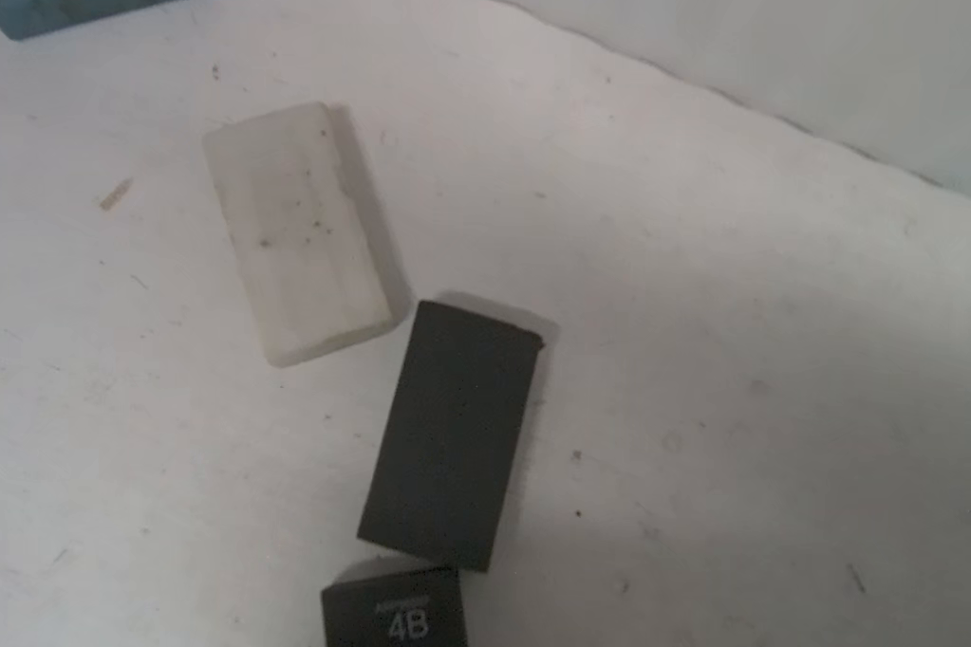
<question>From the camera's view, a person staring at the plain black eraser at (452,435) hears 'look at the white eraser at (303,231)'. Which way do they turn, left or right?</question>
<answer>Left.</answer>
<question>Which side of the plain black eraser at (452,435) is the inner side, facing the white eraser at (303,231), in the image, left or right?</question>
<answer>Left.</answer>
